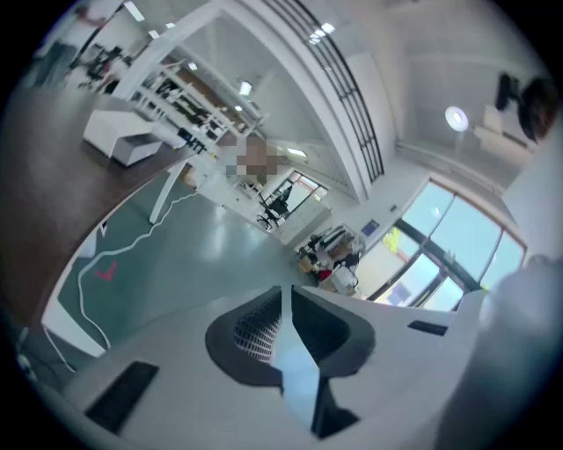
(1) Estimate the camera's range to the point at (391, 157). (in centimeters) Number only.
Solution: 333
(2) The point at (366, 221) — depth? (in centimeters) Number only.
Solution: 337
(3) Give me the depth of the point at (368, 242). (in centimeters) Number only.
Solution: 306
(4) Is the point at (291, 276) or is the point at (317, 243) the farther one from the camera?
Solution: point at (317, 243)
